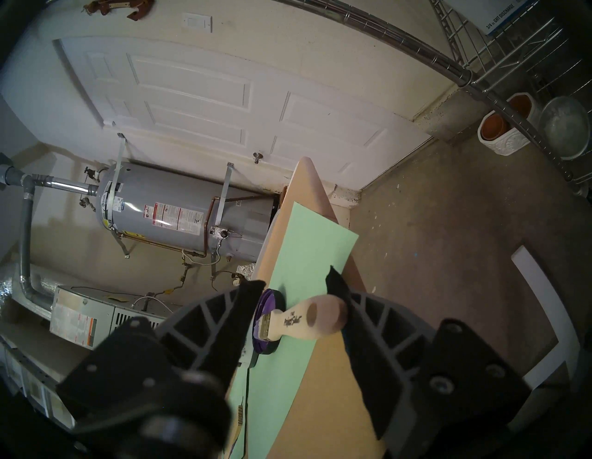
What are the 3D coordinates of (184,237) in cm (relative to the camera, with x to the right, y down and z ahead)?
(-87.6, 10.8, 177.0)

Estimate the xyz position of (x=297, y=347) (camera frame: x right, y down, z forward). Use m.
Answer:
(0.003, 0.099, 0.173)

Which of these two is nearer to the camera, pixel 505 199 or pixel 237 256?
pixel 505 199

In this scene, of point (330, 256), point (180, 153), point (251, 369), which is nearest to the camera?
point (330, 256)

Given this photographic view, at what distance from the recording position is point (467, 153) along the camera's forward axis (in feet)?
2.945

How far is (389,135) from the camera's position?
1146mm

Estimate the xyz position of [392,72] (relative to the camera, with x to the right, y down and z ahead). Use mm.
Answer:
(372, -568, 771)

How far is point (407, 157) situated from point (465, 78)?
1.142 meters

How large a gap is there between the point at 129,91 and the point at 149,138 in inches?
18.87

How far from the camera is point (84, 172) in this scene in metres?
1.892

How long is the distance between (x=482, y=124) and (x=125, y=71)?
165.1 cm

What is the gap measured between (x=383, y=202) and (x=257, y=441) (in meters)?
1.493

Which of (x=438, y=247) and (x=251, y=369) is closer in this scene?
(x=251, y=369)

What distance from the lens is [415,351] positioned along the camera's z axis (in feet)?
0.226

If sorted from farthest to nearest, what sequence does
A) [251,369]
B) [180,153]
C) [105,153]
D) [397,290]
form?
1. [105,153]
2. [180,153]
3. [397,290]
4. [251,369]

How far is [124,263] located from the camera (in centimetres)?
202.8

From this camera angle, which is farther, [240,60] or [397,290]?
[397,290]

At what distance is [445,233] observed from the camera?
0.949m

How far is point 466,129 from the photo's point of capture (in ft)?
2.871

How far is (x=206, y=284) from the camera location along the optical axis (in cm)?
218.8

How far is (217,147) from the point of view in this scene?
1.558m

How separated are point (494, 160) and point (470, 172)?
0.117 m

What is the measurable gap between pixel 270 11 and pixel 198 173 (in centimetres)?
154.5
